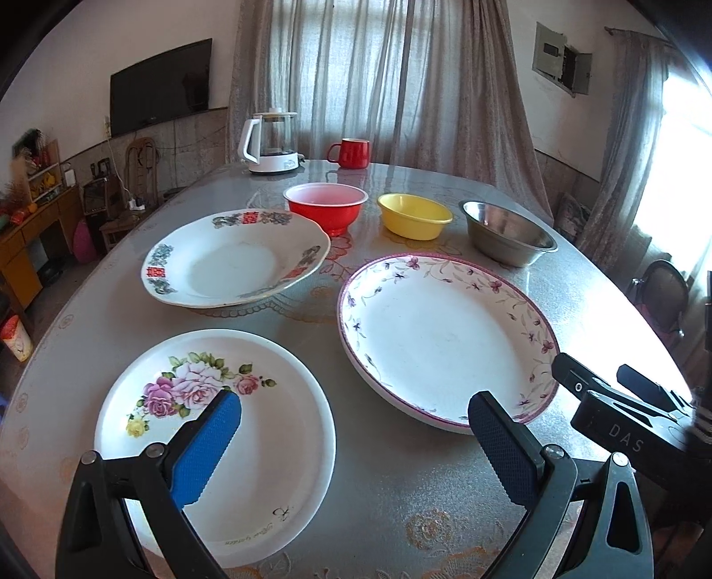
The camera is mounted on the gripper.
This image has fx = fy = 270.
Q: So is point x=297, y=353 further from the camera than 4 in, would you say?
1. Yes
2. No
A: 1
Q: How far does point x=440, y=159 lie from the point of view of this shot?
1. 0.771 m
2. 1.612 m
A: 2
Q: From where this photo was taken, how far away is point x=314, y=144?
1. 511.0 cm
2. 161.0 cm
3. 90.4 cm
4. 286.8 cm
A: 2
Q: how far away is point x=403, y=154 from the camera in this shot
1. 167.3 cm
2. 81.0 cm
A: 1
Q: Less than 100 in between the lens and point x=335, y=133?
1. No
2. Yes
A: 2
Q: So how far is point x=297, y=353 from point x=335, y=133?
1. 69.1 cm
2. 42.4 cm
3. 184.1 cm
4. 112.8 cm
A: 3
